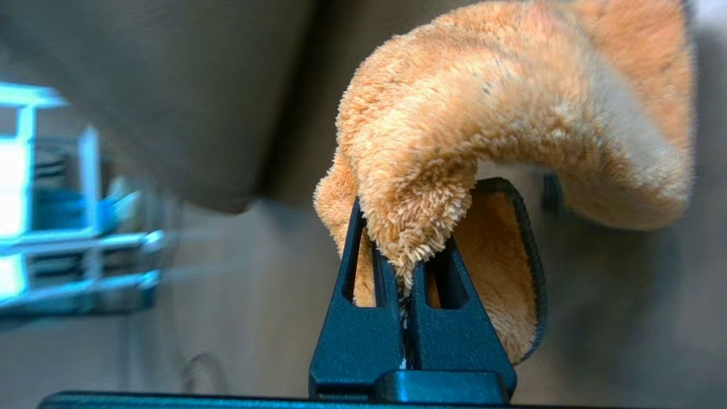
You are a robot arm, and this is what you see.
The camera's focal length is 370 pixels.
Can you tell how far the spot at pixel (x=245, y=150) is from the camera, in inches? Looks like 15in.
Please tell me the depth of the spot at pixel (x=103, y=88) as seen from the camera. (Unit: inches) Maybe 12in.
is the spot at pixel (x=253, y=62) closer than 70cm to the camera yes
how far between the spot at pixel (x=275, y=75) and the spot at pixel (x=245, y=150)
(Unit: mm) Approximately 89mm.
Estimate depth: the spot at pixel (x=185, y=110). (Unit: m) It's about 0.33m away.
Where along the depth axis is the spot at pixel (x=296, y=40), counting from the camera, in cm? It's roughly 32cm from the lens.
